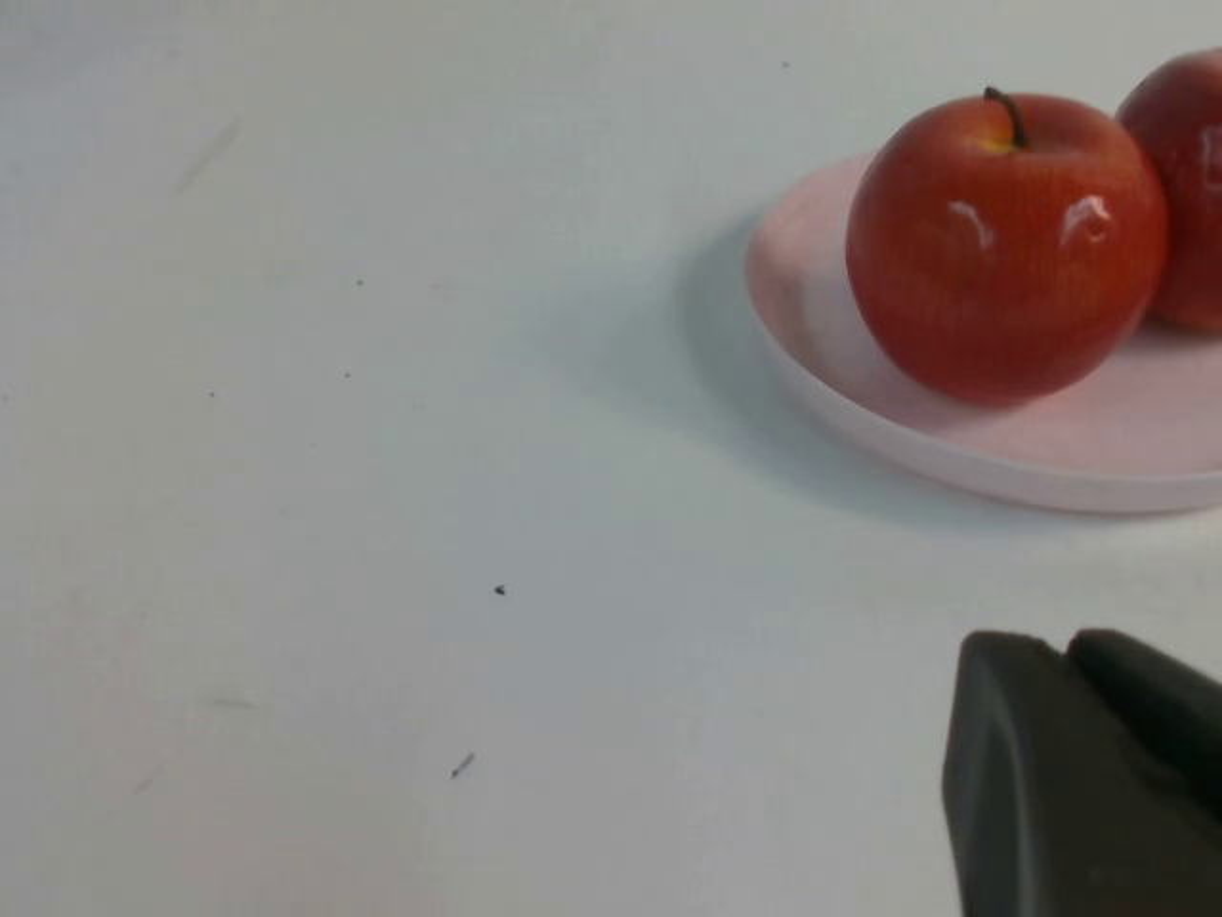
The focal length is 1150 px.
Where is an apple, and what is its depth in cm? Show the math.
Location: (1007, 237)
Opposite edges: (897, 133), (1112, 348)
Size in pixels = √((1112 - 897)² + (348 - 133)²) = 304 px
Real size ≈ 7.9 cm
Distance = focal length · real size / size in pixels = 1150 · 7.9 / 304 = 29.9 cm
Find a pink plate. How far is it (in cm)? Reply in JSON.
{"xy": [1127, 440], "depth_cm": 31.9}
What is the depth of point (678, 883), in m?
0.23
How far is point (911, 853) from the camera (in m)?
0.23
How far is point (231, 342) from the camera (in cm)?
36.8
